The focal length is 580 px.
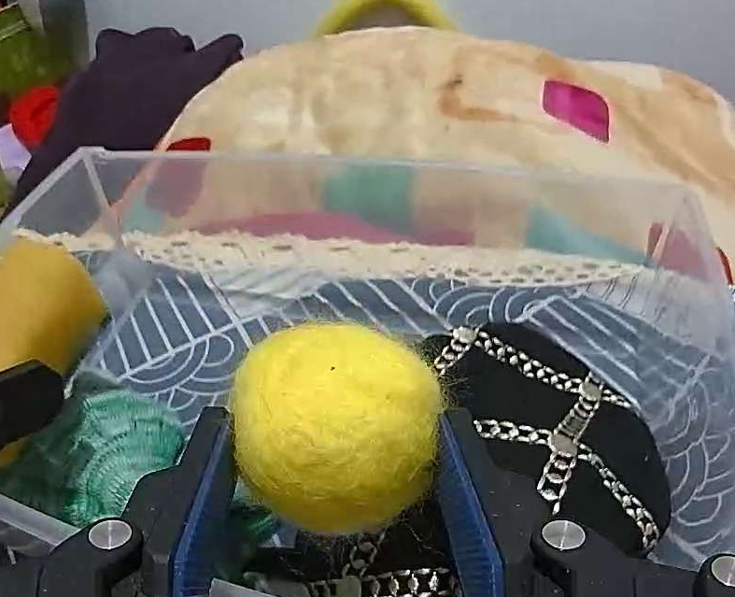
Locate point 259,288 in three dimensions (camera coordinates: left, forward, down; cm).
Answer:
(5.0, 26.6, -0.5)

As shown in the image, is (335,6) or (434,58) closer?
(434,58)

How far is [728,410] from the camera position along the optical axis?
0.124m

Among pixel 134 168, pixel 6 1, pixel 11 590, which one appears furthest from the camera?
pixel 6 1

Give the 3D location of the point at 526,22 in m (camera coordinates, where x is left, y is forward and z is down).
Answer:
(-0.405, 1.292, -0.683)

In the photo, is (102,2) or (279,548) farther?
(102,2)

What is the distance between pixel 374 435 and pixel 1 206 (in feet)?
3.312

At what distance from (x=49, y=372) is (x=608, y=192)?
0.621 ft

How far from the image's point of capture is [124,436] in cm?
15.6

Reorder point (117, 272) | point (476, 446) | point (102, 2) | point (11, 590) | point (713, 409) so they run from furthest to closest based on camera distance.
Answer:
point (102, 2) → point (117, 272) → point (713, 409) → point (476, 446) → point (11, 590)

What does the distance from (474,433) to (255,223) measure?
17.1cm

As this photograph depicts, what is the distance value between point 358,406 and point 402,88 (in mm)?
579

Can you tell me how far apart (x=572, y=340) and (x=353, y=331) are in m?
0.139

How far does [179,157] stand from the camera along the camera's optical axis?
22.9 centimetres

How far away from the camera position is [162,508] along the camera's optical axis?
83 mm

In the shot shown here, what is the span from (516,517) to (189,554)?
0.050 metres

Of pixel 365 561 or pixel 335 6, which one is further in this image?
pixel 335 6

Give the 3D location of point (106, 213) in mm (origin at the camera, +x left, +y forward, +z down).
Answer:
(122, 251, -40)

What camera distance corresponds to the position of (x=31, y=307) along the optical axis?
14.6cm

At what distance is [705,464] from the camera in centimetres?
13.1

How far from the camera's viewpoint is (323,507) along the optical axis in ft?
0.345

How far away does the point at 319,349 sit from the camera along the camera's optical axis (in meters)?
0.116

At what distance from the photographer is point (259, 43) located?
1.463 meters
